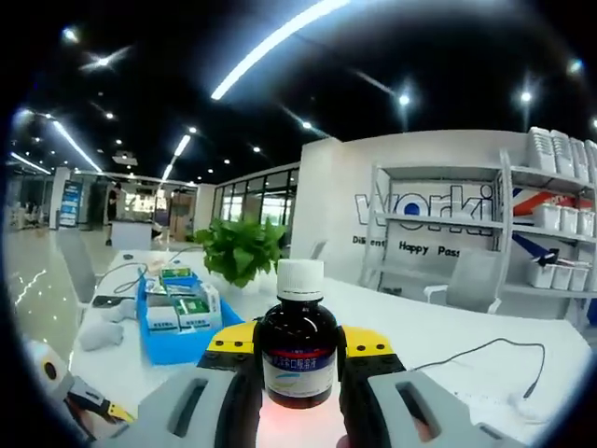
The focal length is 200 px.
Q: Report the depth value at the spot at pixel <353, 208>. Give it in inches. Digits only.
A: 114.8
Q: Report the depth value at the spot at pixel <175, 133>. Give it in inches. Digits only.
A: 125.7
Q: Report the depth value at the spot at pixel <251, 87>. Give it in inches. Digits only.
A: 83.1
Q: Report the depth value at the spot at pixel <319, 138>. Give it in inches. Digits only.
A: 134.5
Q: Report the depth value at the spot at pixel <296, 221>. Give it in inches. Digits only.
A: 139.9
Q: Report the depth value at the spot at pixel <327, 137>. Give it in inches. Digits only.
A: 125.3
